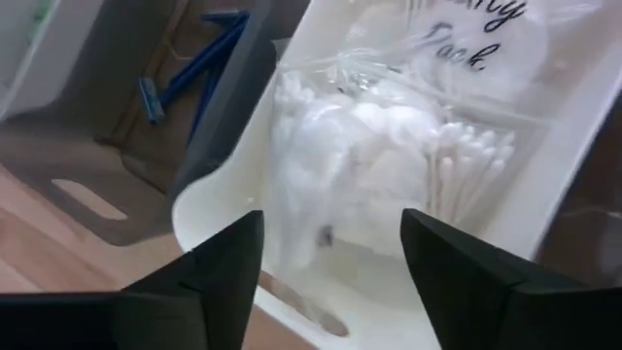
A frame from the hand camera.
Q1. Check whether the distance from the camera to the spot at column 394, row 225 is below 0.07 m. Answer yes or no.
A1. No

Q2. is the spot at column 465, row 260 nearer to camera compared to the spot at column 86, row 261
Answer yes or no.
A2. Yes

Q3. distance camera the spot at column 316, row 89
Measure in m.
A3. 0.169 m

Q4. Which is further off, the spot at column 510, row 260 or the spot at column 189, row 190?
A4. The spot at column 189, row 190

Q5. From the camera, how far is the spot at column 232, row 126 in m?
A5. 0.164 m

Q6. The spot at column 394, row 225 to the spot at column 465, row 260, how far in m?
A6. 0.094 m

